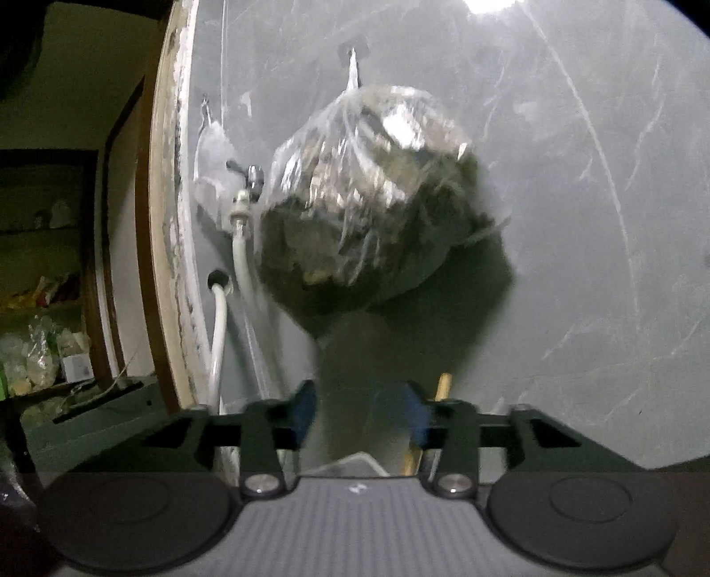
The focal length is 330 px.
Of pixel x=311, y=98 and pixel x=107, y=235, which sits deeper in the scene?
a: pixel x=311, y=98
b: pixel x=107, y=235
b
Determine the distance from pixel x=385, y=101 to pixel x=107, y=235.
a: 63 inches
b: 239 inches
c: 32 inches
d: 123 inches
a
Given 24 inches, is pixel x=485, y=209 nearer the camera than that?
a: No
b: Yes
b
